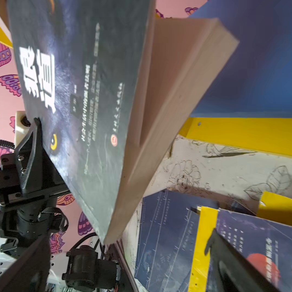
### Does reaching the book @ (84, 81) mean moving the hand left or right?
Left!

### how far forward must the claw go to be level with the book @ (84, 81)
5 centimetres ahead.

